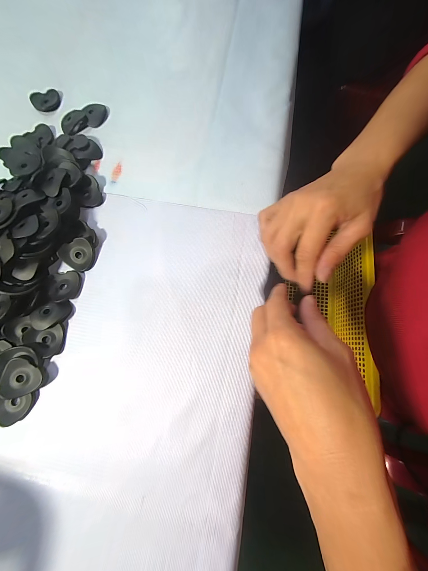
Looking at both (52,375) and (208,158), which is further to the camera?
(208,158)

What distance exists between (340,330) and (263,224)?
280mm

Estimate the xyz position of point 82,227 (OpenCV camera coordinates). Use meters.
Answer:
(-0.146, -0.065, 0.228)

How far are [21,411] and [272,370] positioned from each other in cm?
24.1

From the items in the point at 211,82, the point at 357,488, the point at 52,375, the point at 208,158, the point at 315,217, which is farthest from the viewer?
the point at 211,82

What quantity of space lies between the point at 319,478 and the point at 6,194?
375 millimetres

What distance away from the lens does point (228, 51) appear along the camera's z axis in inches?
11.28

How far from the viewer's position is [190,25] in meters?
0.29

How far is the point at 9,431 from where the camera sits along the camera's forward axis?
19.7 cm

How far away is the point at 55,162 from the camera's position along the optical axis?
0.771 ft

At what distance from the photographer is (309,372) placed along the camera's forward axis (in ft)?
0.39

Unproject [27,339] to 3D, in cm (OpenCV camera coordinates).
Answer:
(-18.6, 5.4, 20.5)

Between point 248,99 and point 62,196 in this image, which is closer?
point 62,196

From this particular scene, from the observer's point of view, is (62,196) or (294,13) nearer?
(62,196)

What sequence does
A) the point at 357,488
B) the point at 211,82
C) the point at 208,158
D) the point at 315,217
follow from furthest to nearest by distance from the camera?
the point at 211,82
the point at 208,158
the point at 315,217
the point at 357,488

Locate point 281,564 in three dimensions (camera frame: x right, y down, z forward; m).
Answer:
(0.143, 0.593, 0.436)

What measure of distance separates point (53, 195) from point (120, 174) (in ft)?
0.25

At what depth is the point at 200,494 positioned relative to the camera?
0.590ft

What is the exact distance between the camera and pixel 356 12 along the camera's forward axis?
482 mm

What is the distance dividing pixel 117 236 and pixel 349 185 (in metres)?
0.23

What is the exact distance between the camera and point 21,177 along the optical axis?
0.762 feet

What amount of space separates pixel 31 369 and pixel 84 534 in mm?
150

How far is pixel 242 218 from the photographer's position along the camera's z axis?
23.1 cm
